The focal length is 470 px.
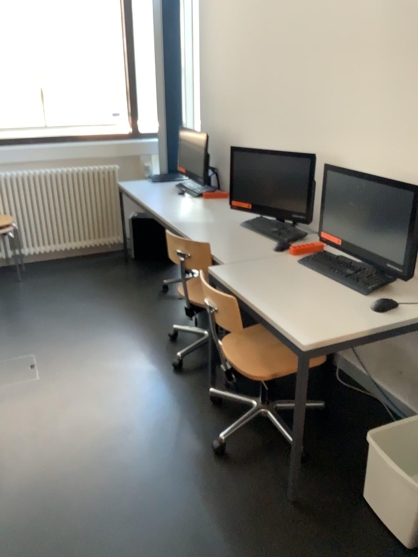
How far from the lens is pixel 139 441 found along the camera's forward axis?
2180 millimetres

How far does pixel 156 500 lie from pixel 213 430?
47 cm

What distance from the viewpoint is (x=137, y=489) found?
75.7 inches

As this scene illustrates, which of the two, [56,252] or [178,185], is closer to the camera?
[178,185]

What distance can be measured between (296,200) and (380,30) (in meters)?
0.94

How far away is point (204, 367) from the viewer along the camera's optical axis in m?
2.72

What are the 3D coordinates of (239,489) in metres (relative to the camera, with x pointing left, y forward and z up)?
(-0.13, 1.92, -0.89)

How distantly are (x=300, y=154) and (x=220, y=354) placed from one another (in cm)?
126

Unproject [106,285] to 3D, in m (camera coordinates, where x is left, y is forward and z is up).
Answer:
(0.84, 3.85, -0.10)

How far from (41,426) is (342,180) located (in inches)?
73.0

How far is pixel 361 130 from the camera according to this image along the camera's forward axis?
2289 millimetres

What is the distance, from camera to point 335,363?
2775 mm

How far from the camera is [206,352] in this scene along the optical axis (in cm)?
272

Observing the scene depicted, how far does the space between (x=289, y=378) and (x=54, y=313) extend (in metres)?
1.82

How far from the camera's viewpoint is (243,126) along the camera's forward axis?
11.0ft

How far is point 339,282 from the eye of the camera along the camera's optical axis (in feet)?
6.86

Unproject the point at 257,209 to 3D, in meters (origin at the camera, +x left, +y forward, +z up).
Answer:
(-0.30, 2.89, 0.39)

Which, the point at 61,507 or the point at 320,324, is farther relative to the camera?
the point at 61,507

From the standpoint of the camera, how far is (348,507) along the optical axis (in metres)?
1.84

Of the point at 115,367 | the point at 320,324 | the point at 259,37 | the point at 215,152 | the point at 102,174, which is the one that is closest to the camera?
the point at 320,324

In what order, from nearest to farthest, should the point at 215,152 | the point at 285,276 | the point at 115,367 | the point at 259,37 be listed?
the point at 285,276 < the point at 115,367 < the point at 259,37 < the point at 215,152

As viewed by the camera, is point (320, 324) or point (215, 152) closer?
point (320, 324)

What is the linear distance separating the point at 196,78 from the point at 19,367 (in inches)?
117
